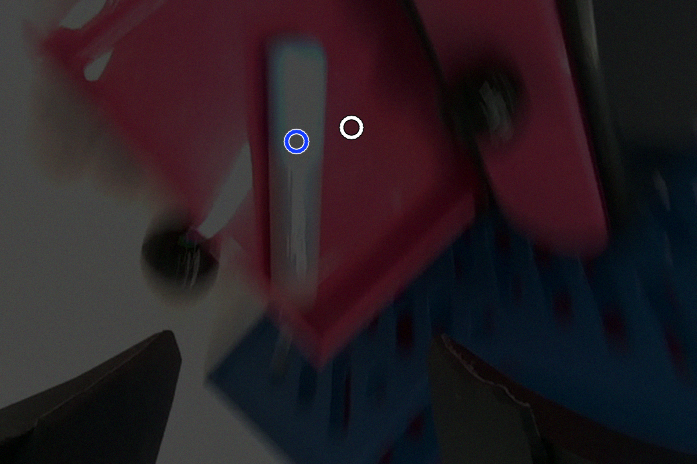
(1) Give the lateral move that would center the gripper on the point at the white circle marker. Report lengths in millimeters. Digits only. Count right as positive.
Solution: 19
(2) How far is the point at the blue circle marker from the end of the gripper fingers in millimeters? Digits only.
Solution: 106
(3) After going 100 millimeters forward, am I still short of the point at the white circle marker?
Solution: Yes.
